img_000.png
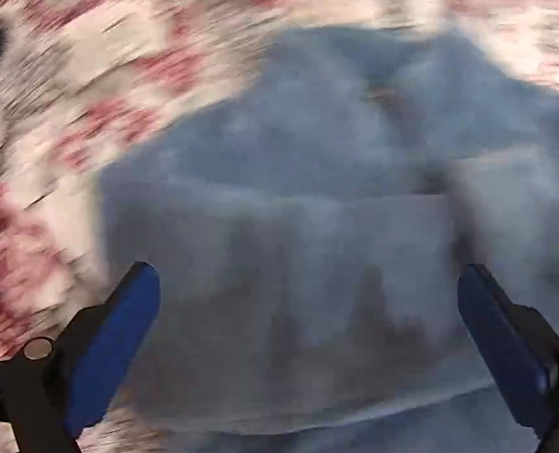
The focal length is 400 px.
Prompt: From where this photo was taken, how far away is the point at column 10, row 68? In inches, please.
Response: 10.7

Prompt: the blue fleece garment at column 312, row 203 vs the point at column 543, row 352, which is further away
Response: blue fleece garment at column 312, row 203

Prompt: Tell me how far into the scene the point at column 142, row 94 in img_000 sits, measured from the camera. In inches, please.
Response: 10.6

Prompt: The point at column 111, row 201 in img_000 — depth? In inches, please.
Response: 8.8

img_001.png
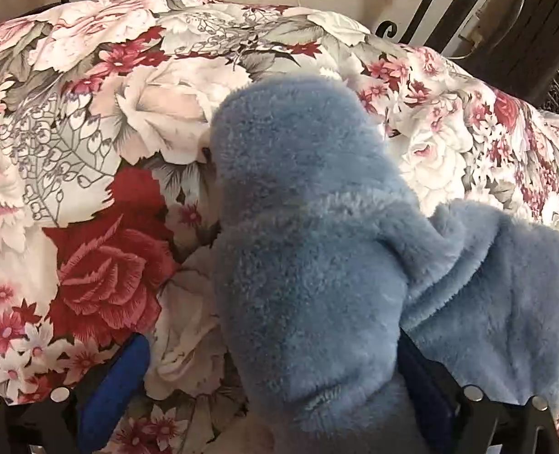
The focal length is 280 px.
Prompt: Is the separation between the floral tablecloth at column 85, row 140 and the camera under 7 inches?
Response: Yep

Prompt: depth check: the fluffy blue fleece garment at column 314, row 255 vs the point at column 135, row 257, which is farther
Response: point at column 135, row 257

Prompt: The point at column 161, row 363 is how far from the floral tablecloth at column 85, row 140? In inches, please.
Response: 4.2

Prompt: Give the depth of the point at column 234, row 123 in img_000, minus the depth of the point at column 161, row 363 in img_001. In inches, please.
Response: 5.7

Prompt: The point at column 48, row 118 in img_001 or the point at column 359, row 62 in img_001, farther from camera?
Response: point at column 359, row 62 in img_001

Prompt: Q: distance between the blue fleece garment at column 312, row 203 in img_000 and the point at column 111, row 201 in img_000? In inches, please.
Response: 4.8

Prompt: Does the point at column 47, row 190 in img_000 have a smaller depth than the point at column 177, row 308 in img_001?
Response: Nope

